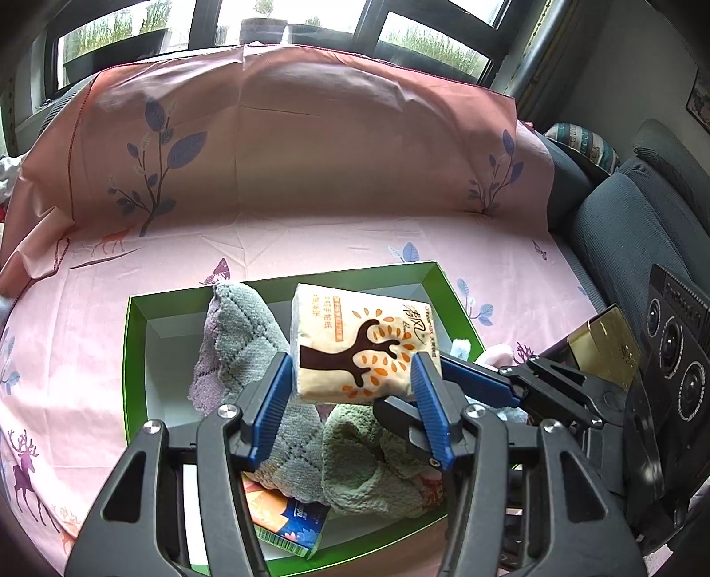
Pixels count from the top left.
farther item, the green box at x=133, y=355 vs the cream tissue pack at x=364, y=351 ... green box
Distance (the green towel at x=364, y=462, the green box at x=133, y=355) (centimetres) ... 16.9
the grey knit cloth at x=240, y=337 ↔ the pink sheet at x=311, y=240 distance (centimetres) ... 20.3
